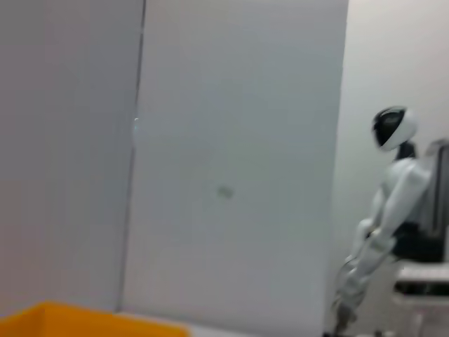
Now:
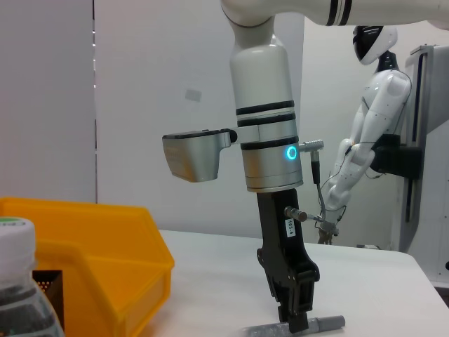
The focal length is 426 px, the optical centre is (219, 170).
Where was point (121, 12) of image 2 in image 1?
[165, 111]
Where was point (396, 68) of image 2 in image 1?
[417, 157]
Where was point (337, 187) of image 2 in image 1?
[356, 272]
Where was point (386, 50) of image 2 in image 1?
[407, 140]
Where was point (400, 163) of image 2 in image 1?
[421, 252]
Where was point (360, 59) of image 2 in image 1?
[381, 145]
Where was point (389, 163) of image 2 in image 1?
[410, 250]
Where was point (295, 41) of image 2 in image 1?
[329, 148]
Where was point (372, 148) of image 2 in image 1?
[393, 234]
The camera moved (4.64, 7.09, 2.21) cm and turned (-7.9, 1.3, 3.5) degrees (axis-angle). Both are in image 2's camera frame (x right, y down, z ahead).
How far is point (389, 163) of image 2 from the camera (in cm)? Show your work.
Match in image 1: (410, 250)
Lens distortion: small
Corrected for the turn = (410, 250) rotated by (7.9, -1.3, -3.5) degrees = (399, 179)
Shift in y = 179 - 163 = 16 px
Pixels from centre = 179 - 170 = 9 px
Depth = (focal length × move down - pixels from centre × move ahead) / shift = (426 × 7.09 - 9 × 2.21) / 16 = (3020.34 - 19.89) / 16 = 3000.45 / 16 = 187.5 cm
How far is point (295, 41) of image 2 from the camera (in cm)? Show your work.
Match in image 1: (329, 148)
Lens distortion: small
Corrected for the turn = (329, 148) rotated by (7.9, -1.3, -3.5) degrees = (317, 82)
Shift in y = 82 - 41 = 41 px
Pixels from centre = 82 - 170 = -88 px
Depth = (focal length × move down - pixels from centre × move ahead) / shift = (426 × 7.09 - (-88) × 2.21) / 41 = (3020.34 - (-194.48)) / 41 = 3214.82 / 41 = 78.4 cm
